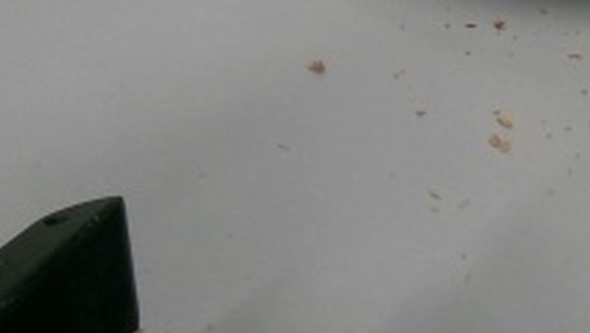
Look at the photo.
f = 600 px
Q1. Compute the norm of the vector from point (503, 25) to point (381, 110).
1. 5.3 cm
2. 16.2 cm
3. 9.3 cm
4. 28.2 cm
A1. 1.

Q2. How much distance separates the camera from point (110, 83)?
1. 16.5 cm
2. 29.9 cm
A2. 1.

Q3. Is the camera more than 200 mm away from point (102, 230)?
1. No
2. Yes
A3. 1.

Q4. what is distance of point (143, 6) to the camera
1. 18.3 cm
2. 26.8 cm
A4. 1.

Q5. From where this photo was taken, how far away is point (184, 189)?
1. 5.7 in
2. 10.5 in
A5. 1.

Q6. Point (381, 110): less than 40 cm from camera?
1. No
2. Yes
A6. 2.

